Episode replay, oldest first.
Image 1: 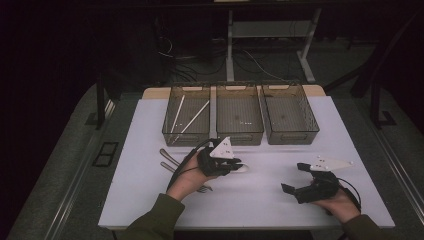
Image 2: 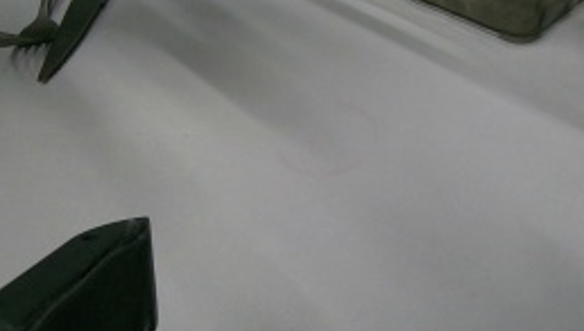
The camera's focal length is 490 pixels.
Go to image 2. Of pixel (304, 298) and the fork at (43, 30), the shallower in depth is pixel (304, 298).
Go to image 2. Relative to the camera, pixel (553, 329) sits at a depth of 12.5 cm.
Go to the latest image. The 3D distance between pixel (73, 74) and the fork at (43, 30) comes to 5.1 cm.
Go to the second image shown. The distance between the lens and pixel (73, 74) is 26.1 cm.
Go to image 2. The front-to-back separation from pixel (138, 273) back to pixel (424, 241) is 7.6 cm.
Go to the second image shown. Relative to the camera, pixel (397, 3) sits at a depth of 24.9 cm.
